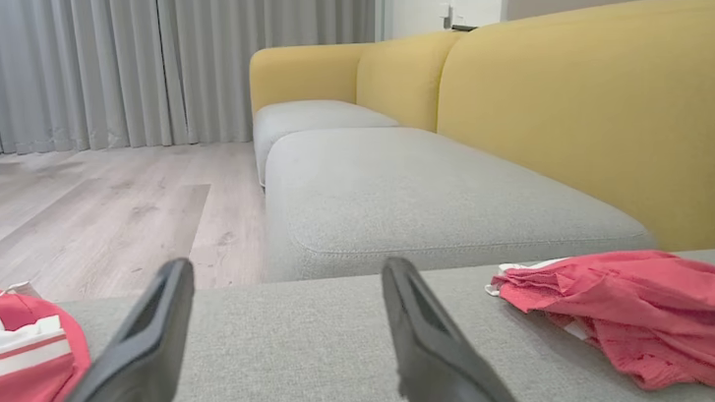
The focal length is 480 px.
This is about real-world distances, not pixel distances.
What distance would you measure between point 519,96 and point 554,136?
0.18 meters

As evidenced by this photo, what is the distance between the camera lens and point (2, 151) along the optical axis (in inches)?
128.02

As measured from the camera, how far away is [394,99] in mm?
2151

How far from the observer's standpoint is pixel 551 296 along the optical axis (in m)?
0.34

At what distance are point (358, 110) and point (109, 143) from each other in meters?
2.17

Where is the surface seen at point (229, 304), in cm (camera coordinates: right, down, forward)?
(-11.5, 9.4, 42.0)

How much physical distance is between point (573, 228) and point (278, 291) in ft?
1.56

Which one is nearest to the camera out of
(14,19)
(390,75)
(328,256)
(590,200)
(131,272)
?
(328,256)

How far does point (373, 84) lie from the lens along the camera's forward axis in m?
2.48

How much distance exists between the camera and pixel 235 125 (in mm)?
3626

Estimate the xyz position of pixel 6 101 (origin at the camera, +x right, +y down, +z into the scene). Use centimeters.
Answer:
(-253.5, -73.8, 318.3)

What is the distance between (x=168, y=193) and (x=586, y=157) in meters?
1.78

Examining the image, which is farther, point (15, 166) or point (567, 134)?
point (15, 166)

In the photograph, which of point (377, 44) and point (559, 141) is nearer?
point (559, 141)

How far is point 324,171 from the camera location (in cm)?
100.3

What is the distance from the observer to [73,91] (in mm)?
3293

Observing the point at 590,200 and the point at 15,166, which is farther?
the point at 15,166

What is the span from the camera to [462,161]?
1084 millimetres

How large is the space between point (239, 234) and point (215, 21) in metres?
2.33

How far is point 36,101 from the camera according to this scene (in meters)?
3.23

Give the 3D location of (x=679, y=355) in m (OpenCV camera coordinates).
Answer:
(0.192, 0.093, 0.308)

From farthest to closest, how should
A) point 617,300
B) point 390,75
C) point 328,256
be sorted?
point 390,75, point 328,256, point 617,300

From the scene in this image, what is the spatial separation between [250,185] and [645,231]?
6.015 feet
